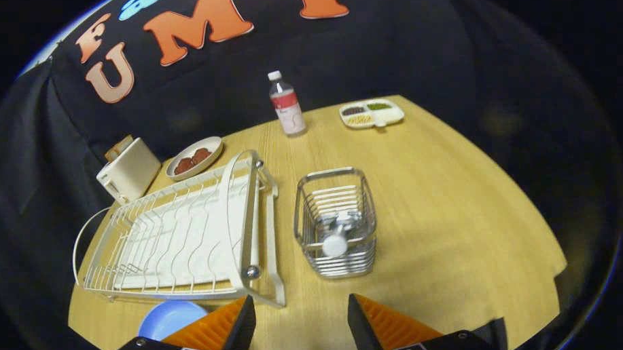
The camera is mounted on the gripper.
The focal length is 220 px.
The picture puts the wooden table at (454,228) at a depth of 235 millimeters.
The straight-line distance between the white toaster at (128,169) and the light blue plate at (170,317) is 523 millimeters.
The z-distance from the camera to the red label at (286,104) is 480 millimeters.
The surface at (426,148) sits 383 millimeters from the camera.
The camera sees the light blue plate at (170,317) at a depth of 187 millimeters.
The white toaster at (128,169) is at a depth of 493 millimeters.
Between the surface at (215,100) and the surface at (163,157), the one that comes first in depth is the surface at (215,100).
The surface at (484,156) is at a depth of 325 millimeters.
